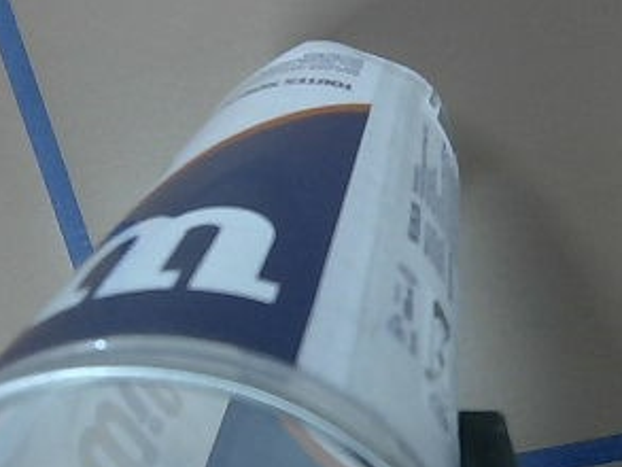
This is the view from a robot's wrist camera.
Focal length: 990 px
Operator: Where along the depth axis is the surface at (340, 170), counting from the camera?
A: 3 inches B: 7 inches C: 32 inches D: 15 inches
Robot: B
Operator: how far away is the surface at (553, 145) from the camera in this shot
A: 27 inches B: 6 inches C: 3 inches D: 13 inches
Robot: D
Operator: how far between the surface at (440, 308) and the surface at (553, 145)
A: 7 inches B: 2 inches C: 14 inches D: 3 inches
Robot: A
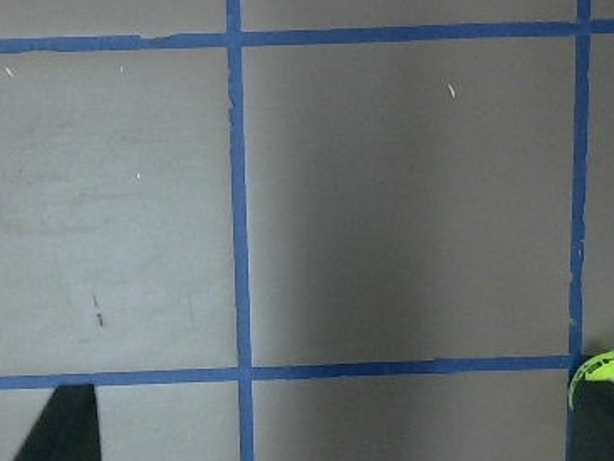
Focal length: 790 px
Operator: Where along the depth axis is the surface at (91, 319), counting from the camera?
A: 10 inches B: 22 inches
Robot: B
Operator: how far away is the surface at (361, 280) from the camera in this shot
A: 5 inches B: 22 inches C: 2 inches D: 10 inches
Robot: B
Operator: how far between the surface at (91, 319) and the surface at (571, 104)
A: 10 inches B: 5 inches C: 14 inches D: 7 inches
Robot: C
